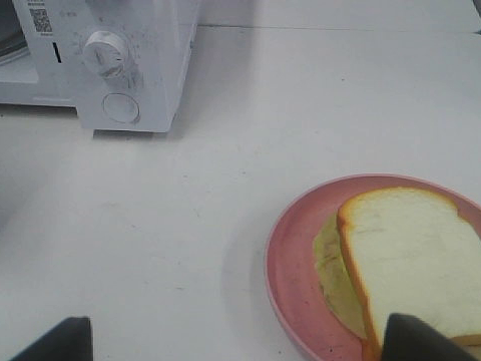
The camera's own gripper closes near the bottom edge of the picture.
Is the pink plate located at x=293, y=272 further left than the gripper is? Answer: no
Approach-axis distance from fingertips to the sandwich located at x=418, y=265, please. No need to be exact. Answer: 23 cm
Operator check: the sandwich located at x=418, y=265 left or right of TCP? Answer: right
